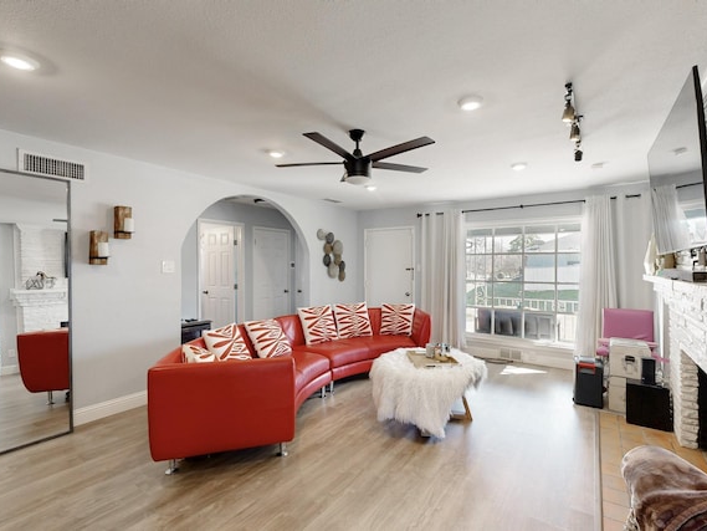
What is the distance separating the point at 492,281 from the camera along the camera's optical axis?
555 centimetres

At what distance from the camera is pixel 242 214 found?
233 inches

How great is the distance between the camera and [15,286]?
108 inches

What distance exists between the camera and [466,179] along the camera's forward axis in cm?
420

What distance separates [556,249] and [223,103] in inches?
184

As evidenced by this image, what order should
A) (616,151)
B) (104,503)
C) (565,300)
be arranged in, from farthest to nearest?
(565,300)
(616,151)
(104,503)

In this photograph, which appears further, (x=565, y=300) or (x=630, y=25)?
(x=565, y=300)

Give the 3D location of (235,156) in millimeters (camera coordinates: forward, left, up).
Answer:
(3285, 1098, 1014)

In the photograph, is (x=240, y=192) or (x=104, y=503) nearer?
(x=104, y=503)

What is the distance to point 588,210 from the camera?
4602 millimetres

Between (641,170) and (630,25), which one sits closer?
(630,25)

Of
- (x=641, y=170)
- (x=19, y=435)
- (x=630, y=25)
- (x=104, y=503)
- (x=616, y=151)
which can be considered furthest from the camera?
(x=641, y=170)

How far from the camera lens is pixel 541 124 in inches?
101

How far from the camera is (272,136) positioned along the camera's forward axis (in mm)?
2771

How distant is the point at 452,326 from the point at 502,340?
0.73 m

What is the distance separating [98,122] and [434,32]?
2351 millimetres

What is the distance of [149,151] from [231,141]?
0.86 meters

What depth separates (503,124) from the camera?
8.42 feet

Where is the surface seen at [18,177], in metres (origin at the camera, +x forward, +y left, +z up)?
(2.72, 2.62, 0.69)

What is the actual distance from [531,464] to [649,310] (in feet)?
9.61

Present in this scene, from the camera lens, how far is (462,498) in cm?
214

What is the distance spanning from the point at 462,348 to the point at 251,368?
3.95 m

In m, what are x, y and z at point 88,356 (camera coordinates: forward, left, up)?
(3.09, 2.34, -0.80)
